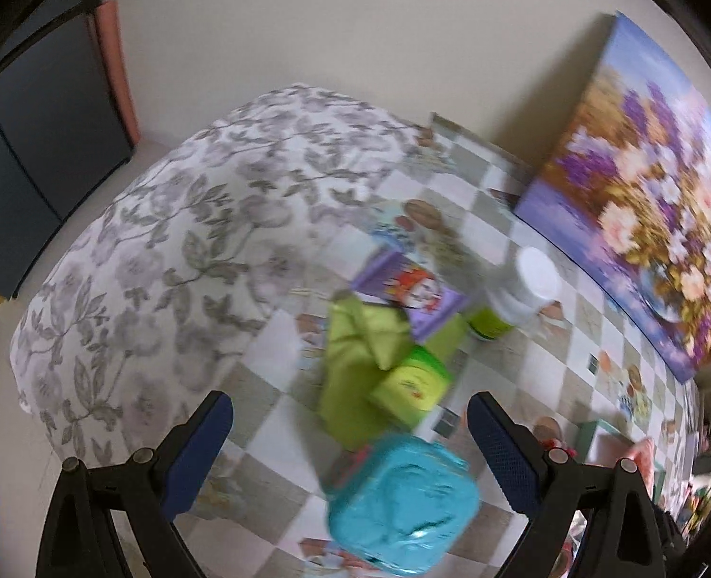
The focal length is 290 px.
From point (x=523, y=206), how far is the green cloth at (x=354, y=361)?
Somewhere around 33.2 cm.
depth from camera for point (x=260, y=73)
Maybe 51.9 cm.
please estimate depth for the tabletop at (x=273, y=442)
Roughly 21.2 cm.
How far is it from the tabletop at (x=273, y=442) over to the teal lidded tub at (x=399, y=506)?
My estimate is 12.5 cm.
Can you tell how far the teal lidded tub at (x=399, y=506) is from the camera?
About 12.9 cm.
From this vantage point, how far off is the green cloth at (x=354, y=361)?
It's roughly 24.2 cm from the lens.
